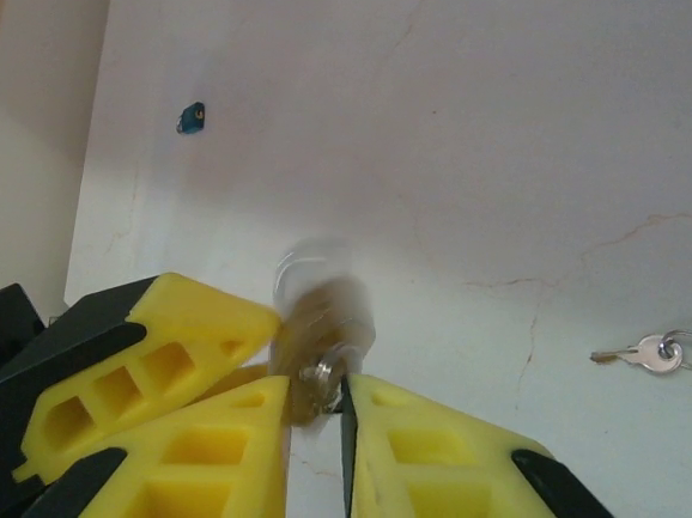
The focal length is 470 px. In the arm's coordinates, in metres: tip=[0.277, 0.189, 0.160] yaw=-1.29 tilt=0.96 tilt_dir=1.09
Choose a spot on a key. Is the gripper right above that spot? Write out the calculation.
Key: at (656, 354)
Going straight down, the gripper lands at: (572, 346)
Gap right in the image ≈ 0.029 m
Gap up in the image ≈ 0.000 m
Image right, in the arm's axes = (cos(yaw), sin(yaw)) = (cos(-1.29), sin(-1.29)) = (0.277, -0.961)
Image up, in the arm's axes = (-sin(yaw), cos(yaw)) = (0.961, 0.277)
Move = gap right · image right + gap up · image up = 0.029 · (0.277, -0.961) + 0.000 · (0.961, 0.277) = (0.008, -0.028) m
Goal = tip + move = (0.277, 0.189) + (0.008, -0.028) = (0.285, 0.161) m
Distance to move = √(0.008² + (-0.028)²) = 0.029 m
Lined up (within 0.02 m)? 0.029 ≥ 0.02, so no
